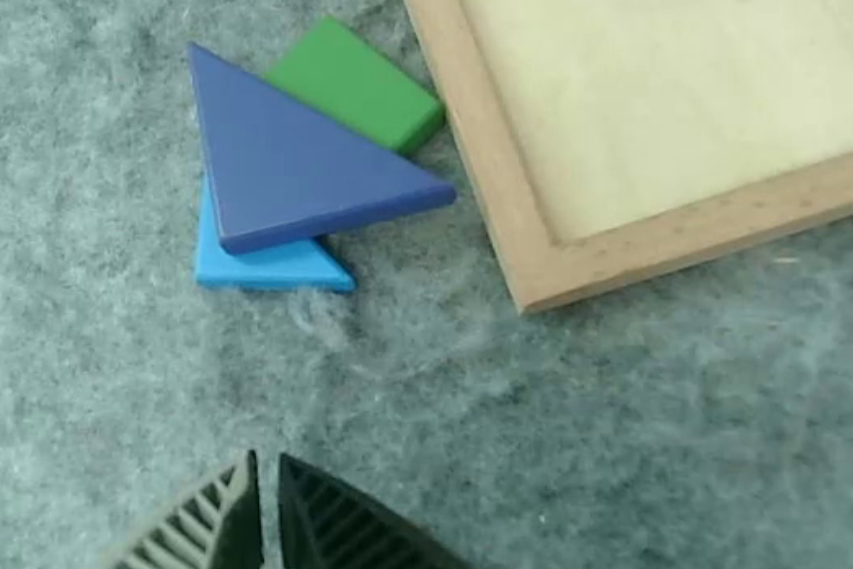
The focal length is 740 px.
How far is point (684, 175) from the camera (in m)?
0.15
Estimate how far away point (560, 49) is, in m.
0.15
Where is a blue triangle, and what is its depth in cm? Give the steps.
Location: (294, 175)
Opposite edges: (252, 250), (326, 117)
Size in the image = sqrt((326 - 252)**2 + (250 - 117)**2) = 152 px
Actual size ~ 2.9 cm
Depth = focal length * actual size / size in the image = 740 * 2.9 / 152 = 14.1 cm
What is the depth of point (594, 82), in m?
0.15
